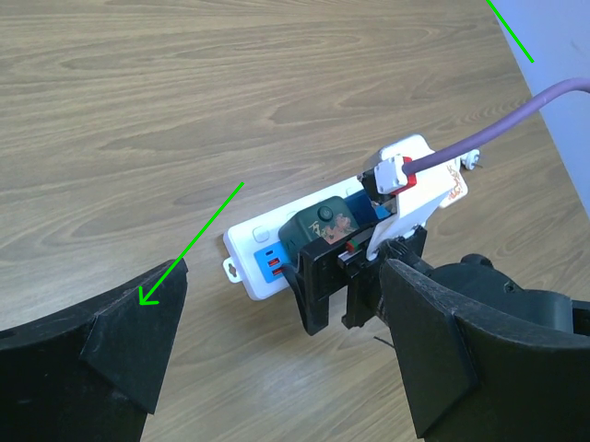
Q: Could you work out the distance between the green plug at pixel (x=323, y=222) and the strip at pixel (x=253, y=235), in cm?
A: about 7.7 centimetres
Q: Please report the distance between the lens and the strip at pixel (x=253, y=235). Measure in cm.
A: about 36.4 centimetres
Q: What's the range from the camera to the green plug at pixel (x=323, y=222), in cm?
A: about 32.8 centimetres
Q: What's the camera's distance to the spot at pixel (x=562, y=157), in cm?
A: about 68.1 centimetres
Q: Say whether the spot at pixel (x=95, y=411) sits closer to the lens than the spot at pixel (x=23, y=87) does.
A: yes
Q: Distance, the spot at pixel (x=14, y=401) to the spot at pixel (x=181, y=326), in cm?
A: about 29.9 centimetres
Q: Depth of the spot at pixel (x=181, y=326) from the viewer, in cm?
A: about 34.5 centimetres
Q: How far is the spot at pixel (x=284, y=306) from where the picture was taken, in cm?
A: about 39.0 centimetres
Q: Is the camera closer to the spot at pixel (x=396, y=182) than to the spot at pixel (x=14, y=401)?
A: no
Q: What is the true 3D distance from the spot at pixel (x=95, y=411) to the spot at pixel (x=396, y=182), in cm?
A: about 18.1 centimetres
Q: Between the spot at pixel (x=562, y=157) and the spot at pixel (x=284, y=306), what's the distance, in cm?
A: about 63.5 centimetres
